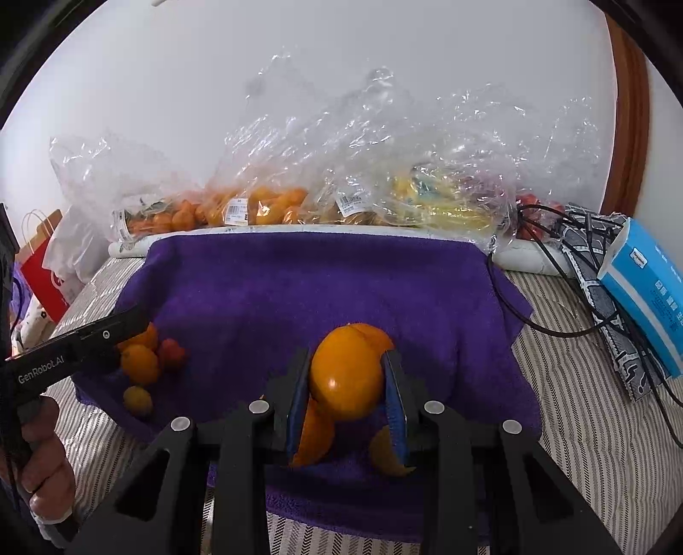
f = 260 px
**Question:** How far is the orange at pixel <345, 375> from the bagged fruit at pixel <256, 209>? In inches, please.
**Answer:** 10.8 inches

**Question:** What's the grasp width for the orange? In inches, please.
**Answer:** 1.3 inches

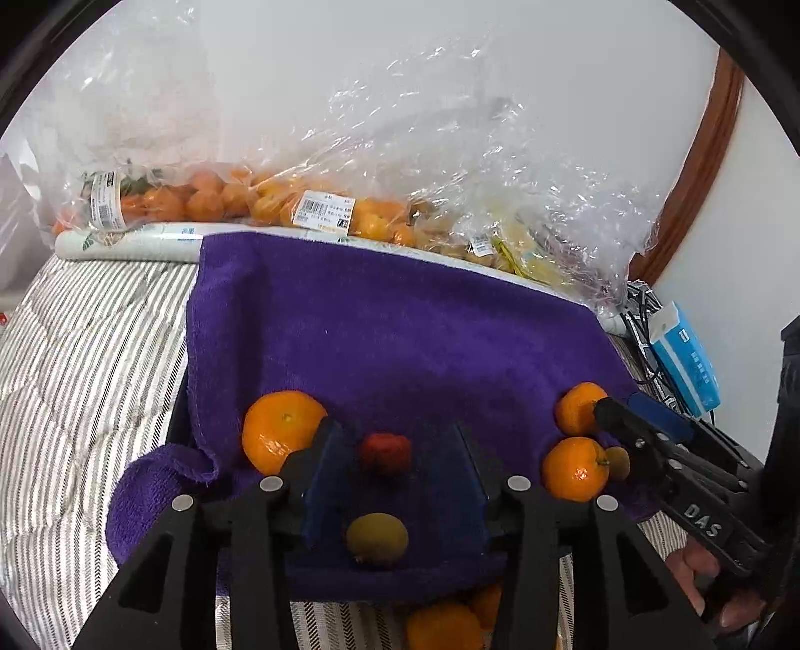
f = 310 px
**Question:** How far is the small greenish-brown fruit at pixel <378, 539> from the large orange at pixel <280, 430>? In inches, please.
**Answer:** 2.3 inches

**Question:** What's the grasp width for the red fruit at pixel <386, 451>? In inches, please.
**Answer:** 1.0 inches

